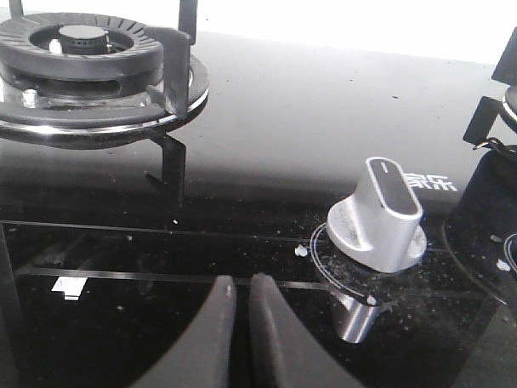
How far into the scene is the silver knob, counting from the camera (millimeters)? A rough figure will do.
169 mm
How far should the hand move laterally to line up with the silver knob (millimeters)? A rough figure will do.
right by 53 mm
